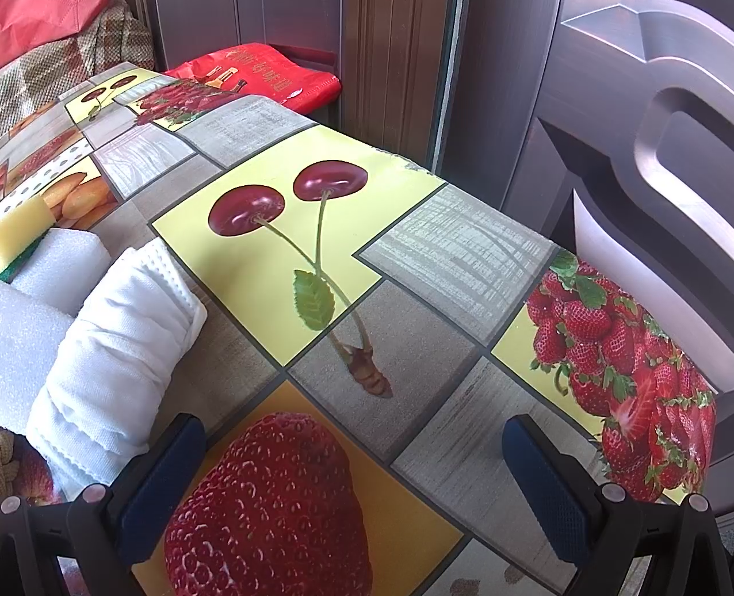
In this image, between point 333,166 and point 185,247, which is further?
point 333,166

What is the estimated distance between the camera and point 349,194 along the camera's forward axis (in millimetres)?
174

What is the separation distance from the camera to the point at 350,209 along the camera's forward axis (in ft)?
0.549

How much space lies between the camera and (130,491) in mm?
60

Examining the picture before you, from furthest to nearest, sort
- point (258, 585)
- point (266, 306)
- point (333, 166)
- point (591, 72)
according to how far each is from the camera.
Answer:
point (591, 72)
point (333, 166)
point (266, 306)
point (258, 585)

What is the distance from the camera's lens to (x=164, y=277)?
10.3 centimetres

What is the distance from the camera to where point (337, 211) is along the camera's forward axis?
0.167 metres

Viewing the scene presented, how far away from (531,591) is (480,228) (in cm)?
15.2

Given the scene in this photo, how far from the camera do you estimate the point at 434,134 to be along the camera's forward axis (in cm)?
30.9

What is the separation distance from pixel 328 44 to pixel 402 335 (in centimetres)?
54.9

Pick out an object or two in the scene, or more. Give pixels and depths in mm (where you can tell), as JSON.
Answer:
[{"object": "towel", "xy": [122, 351], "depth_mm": 86}, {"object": "yellow-green sponge", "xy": [19, 230]}]

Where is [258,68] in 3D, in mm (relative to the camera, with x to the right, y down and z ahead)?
(-193, -423, 531)

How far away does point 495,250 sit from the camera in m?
0.152

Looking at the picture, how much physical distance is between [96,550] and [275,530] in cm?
5.9

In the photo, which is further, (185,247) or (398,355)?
(185,247)

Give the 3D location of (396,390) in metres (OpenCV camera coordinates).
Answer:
(0.010, 0.031, 0.117)

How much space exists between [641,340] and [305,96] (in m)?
0.536

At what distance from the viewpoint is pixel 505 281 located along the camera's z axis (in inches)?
5.60
